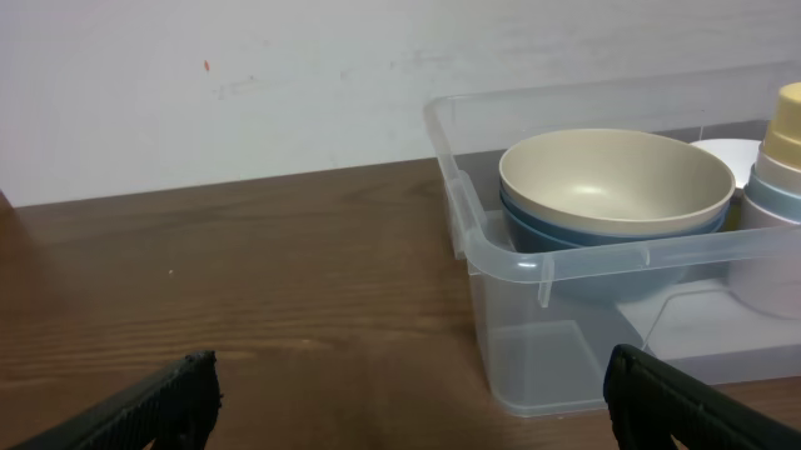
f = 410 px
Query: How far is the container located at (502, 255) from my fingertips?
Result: 9.8 centimeters.
